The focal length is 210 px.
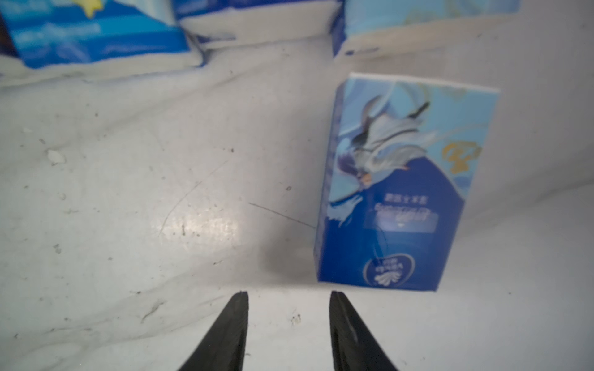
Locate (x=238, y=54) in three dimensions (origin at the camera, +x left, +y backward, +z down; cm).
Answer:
(2.2, -9.0, -5.3)

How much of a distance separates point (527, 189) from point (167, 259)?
0.620 ft

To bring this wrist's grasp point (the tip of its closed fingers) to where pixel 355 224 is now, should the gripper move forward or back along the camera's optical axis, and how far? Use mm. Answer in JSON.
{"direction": "back", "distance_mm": 18}

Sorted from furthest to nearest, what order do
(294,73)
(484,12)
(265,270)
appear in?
(265,270) > (294,73) > (484,12)

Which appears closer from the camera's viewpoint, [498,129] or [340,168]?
[340,168]

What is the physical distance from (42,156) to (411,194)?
6.49 inches

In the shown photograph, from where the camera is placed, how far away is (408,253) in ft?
0.259

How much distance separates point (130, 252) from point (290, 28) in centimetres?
12.8

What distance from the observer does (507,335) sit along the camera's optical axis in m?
0.126

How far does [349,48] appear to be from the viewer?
74 mm

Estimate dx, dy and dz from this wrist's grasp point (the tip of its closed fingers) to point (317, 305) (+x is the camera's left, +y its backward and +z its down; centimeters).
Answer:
(-1.6, -2.5, 1.4)

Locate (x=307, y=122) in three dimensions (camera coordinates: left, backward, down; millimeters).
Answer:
(-8, -96, -27)

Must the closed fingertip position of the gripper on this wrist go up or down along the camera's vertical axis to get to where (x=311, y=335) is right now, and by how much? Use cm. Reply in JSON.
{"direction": "down", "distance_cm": 3.3}

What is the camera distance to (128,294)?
0.389 ft

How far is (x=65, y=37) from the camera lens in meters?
0.063

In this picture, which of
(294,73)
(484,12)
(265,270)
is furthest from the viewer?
(265,270)

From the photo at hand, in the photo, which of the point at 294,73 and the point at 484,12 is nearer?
the point at 484,12

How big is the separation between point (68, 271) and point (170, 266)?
0.190 ft

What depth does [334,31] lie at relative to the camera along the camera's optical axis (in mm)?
77

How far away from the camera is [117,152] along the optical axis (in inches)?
3.93

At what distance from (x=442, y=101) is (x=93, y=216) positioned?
0.527ft

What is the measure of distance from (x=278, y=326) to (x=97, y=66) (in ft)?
0.464

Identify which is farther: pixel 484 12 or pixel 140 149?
pixel 140 149

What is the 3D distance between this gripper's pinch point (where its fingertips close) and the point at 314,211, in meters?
0.042

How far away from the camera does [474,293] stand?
0.119 meters

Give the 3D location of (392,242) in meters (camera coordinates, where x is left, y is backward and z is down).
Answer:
(-0.038, -0.078, 0.020)

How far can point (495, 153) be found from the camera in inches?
3.93
